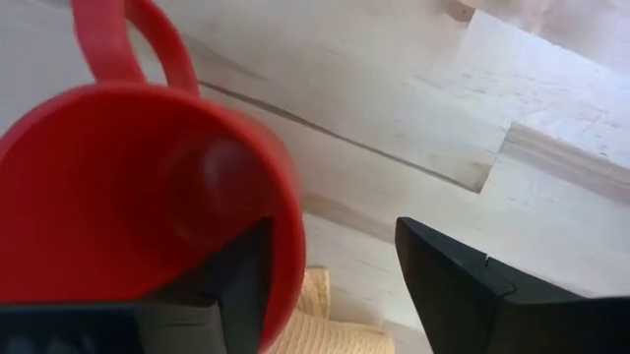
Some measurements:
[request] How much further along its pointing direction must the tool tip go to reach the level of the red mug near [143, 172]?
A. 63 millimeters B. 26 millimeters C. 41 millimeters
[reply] C. 41 millimeters
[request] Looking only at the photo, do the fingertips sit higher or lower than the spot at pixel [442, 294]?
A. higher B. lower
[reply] A. higher
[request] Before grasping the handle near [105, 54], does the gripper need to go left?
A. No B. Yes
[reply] B. Yes
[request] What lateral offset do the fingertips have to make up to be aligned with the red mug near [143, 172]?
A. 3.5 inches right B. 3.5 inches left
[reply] B. 3.5 inches left
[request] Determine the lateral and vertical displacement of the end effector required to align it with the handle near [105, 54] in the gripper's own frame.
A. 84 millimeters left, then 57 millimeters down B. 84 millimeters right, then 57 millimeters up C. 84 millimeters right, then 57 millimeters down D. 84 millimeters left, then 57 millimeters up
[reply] D. 84 millimeters left, then 57 millimeters up
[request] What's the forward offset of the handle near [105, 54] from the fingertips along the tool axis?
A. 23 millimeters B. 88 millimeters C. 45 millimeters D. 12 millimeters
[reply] A. 23 millimeters
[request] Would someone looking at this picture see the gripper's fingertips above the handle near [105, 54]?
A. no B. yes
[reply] A. no
